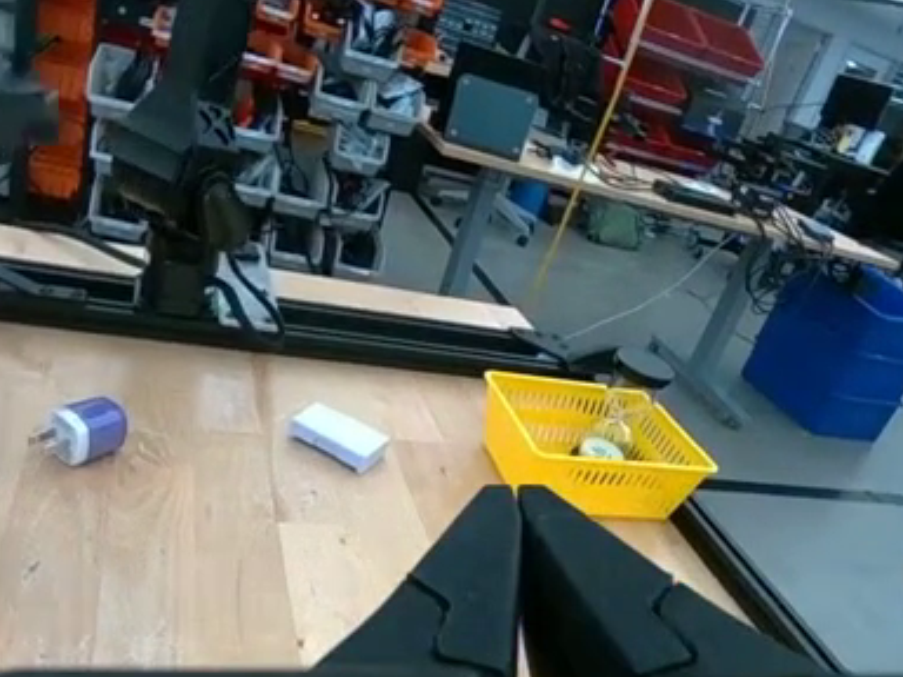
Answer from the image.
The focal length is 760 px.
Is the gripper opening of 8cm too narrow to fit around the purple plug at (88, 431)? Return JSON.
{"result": false}
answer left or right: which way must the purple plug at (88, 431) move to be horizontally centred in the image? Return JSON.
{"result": "right"}
